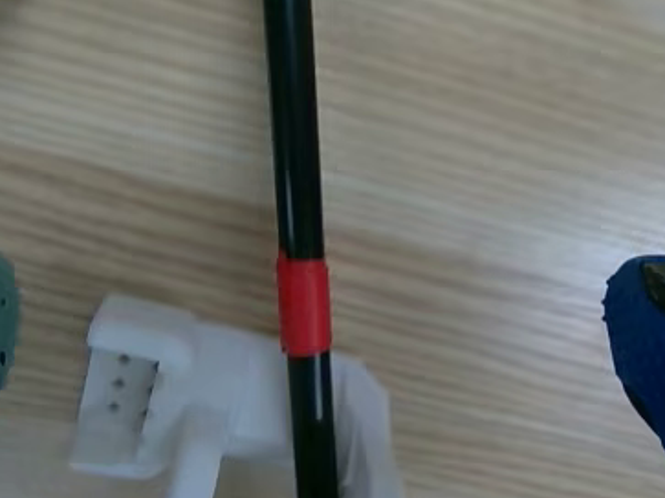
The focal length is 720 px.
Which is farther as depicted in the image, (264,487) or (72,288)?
(264,487)

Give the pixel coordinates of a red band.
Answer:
(303, 304)

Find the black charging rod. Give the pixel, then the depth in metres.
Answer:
(292, 94), 0.177 metres

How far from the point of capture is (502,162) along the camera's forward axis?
21.1 cm

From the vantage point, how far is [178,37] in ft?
0.633

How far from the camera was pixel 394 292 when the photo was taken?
0.222 meters

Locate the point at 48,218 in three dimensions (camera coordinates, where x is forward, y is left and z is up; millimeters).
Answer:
(207, 80, 8)

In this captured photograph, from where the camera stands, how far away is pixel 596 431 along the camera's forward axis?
24.6cm

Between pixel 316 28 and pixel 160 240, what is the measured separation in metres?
0.075

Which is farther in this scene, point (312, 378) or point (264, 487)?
point (264, 487)

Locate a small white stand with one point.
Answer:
(211, 434)

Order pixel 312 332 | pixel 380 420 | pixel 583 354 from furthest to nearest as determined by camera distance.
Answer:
pixel 583 354 > pixel 380 420 > pixel 312 332

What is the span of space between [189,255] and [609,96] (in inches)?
5.20

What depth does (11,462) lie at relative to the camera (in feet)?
0.761

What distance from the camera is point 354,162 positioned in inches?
8.18

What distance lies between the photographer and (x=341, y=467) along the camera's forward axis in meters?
0.201

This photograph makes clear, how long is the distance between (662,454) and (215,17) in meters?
0.212

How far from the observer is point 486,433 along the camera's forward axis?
0.243m

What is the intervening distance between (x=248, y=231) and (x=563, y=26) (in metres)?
0.108

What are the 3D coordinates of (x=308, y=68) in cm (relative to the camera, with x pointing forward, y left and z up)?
(17.8, 0.6, 4.4)
